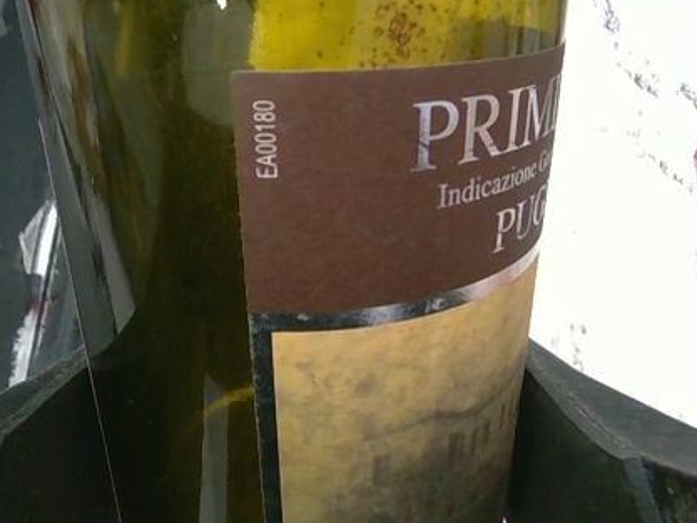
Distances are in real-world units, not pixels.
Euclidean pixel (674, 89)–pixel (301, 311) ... 26.4 centimeters
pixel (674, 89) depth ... 27.7 centimeters
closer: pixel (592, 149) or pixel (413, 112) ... pixel (413, 112)
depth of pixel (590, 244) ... 26.8 centimeters
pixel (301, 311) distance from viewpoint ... 7.1 centimeters
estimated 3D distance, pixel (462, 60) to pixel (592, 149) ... 23.3 centimeters
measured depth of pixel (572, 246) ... 27.0 centimeters
